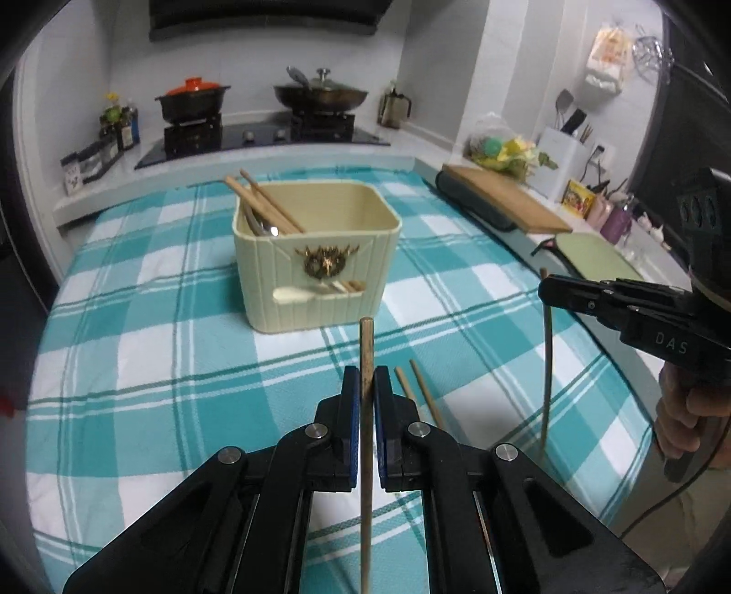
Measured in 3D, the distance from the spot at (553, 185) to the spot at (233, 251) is 93.7 centimeters.
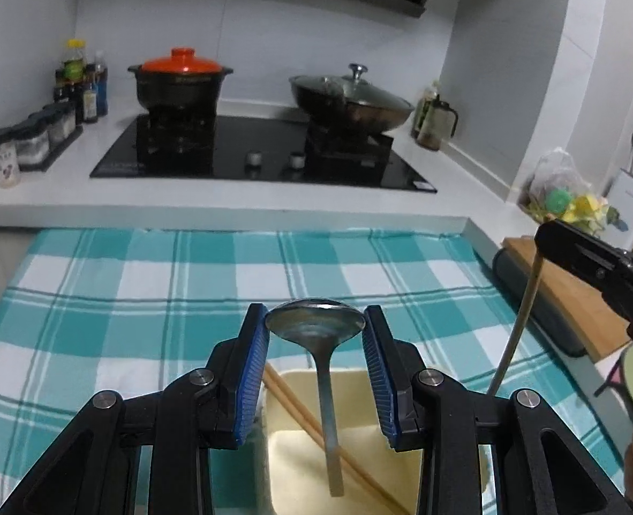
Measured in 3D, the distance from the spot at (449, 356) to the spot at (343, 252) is 25.0 centimeters.
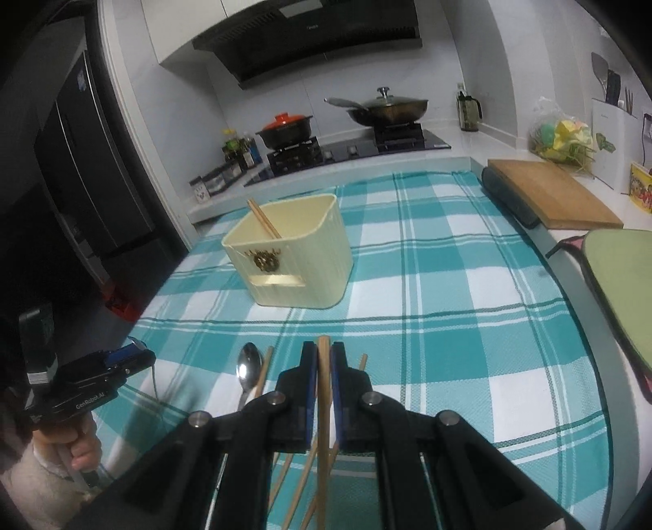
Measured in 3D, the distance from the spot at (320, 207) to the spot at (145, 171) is 76.2 centimeters.
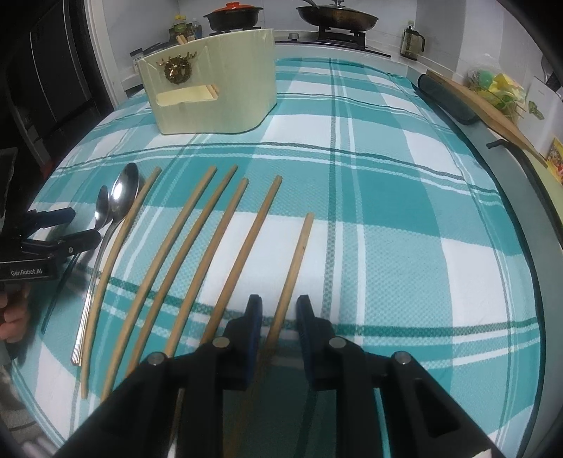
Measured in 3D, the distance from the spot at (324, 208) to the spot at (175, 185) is 13.8 centimeters.
